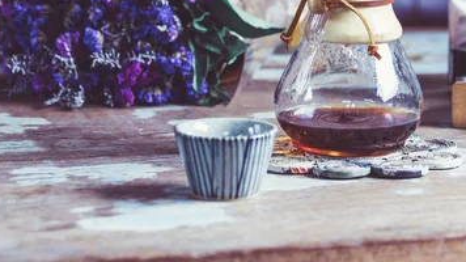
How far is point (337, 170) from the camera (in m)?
1.354
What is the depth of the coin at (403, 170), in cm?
135.8
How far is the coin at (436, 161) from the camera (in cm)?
139.8
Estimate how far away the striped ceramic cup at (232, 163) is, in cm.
128.9
